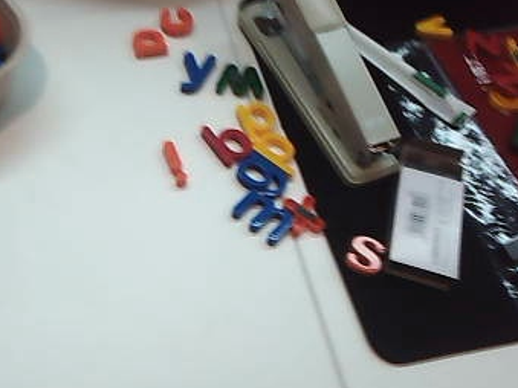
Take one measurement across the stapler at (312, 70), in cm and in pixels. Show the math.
Actual size ≈ 5.6 cm
Edges: (281, 85), (357, 49)
Apparent size = sqrt((357 - 281)^2 + (85 - 49)^2) = 84 px
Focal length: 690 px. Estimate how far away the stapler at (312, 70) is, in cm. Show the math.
Depth = focal length * actual size / apparent size = 690 * 5.6 / 84 = 46.0 cm
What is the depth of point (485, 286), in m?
0.395
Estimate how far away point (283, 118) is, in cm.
45.6
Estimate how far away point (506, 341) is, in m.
0.381
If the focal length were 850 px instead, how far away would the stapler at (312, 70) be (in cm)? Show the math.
Depth = focal length * actual size / apparent size = 850 * 5.6 / 84 = 56.7 cm
